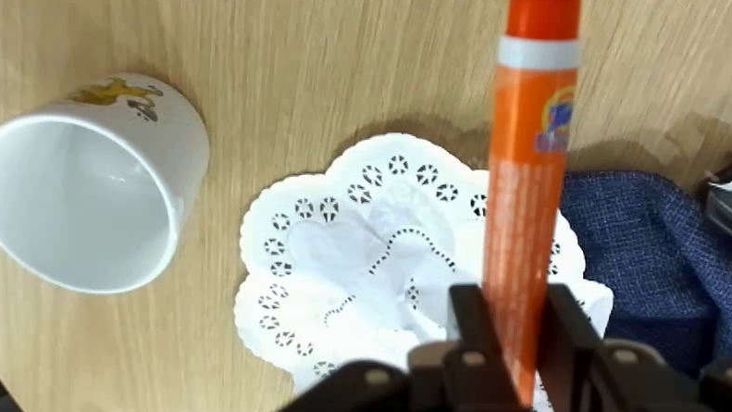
Operator: What depth does the camera see the mug at <88, 187> at?
[a] 17.9 centimeters [b] 39.1 centimeters [c] 8.2 centimeters [d] 3.8 centimeters
Robot: b
Operator: Compared with the orange marker at <534, 137>, is pixel <63, 373> closer to the camera?
[a] No [b] Yes
Robot: a
Operator: Which has more distance from the camera: pixel <548, 337> or pixel <678, 226>?
[a] pixel <548, 337> [b] pixel <678, 226>
Robot: b
Operator: Is the camera more than 15 centimeters away from pixel <120, 131>?
[a] Yes [b] No
Robot: a
Operator: Pixel <508, 110> — depth?
[a] 14.8 centimeters [b] 3.5 centimeters [c] 7.2 centimeters
Robot: a
Operator: What's the range from the camera to pixel <721, 345>?
[a] 38.4 centimeters [b] 57.3 centimeters
Robot: a
Operator: How far is the orange marker at <534, 137> away from pixel <678, 226>?
[a] 93.2 centimeters [b] 25.3 centimeters [c] 48.6 centimeters
Robot: b
